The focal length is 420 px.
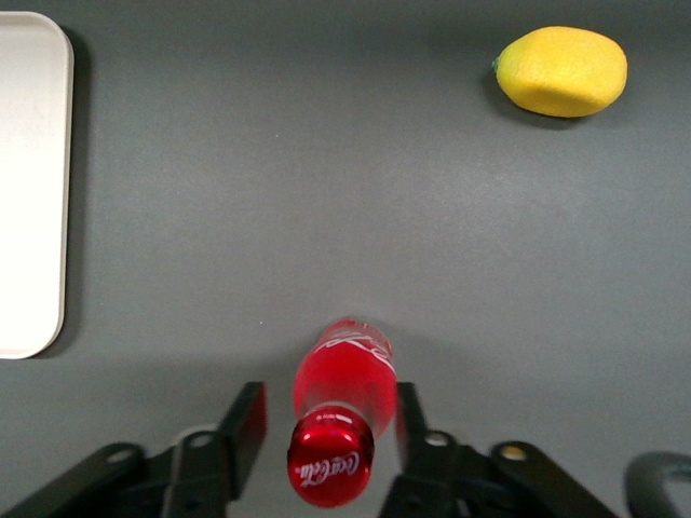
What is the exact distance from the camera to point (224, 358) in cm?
31.5

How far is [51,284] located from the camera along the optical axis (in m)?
0.320

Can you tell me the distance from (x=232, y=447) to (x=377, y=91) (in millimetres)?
274

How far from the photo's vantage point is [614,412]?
30.4cm

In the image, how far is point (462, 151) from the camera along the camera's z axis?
1.027 ft

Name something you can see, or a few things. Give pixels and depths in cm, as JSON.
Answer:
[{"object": "bottle", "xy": [343, 372], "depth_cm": 17.4}]

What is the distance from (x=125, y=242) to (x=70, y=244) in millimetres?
44

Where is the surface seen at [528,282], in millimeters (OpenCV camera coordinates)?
(132, 17, 309)

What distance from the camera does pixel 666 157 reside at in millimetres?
307

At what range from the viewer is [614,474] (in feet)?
0.994

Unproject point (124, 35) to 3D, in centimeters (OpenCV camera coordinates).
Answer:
(-17.8, -17.7, 32.5)

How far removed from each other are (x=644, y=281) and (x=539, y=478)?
283 millimetres

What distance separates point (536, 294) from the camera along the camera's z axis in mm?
308

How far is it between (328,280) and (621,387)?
0.757ft

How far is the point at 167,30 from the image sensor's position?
323 mm
